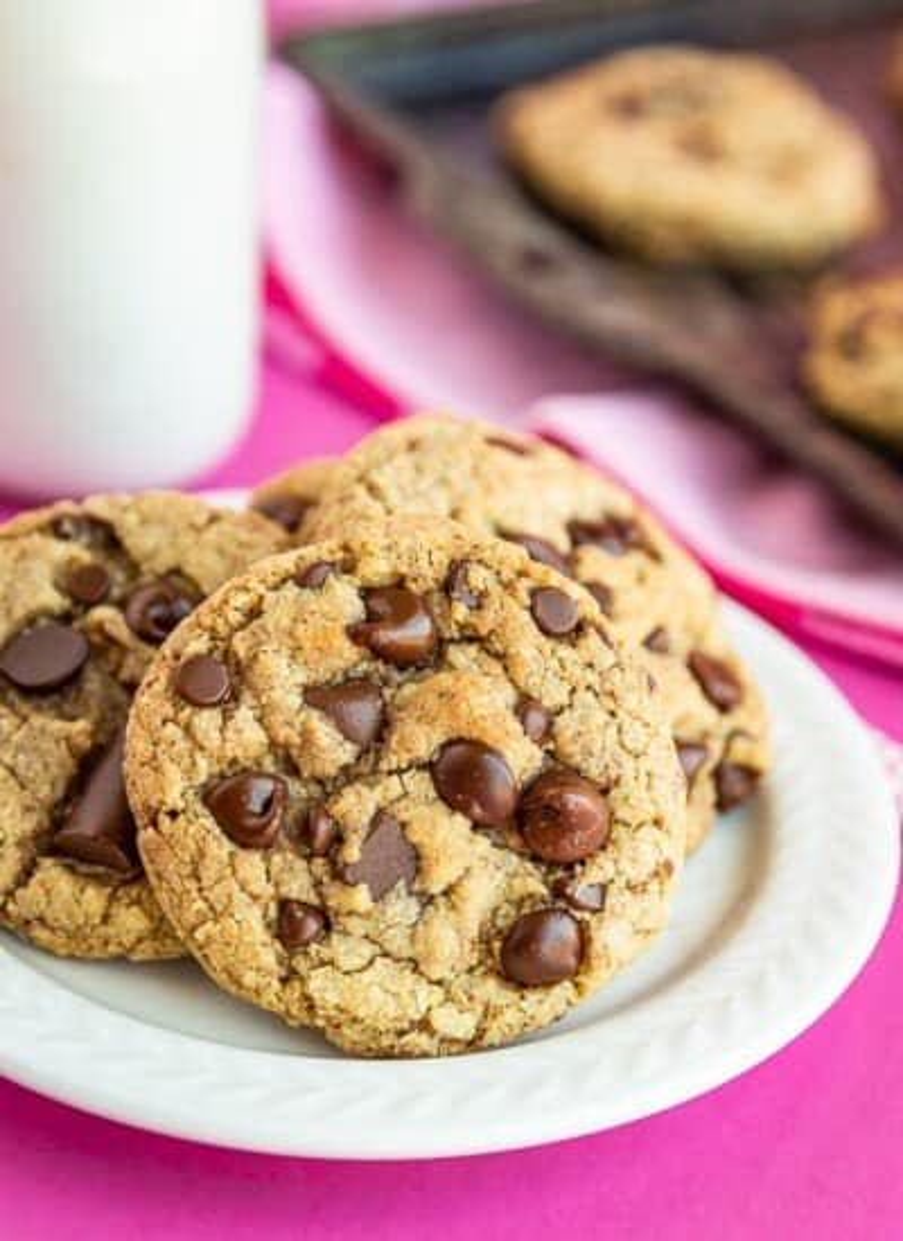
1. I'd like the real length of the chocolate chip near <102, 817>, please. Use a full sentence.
Judging from the image, the chocolate chip near <102, 817> is about 0.8 inches long.
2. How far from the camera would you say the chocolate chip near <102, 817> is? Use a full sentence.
The z-distance from the camera to the chocolate chip near <102, 817> is 16.7 inches.
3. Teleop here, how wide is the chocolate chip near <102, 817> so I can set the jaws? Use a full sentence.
The width of the chocolate chip near <102, 817> is 0.4 inches.
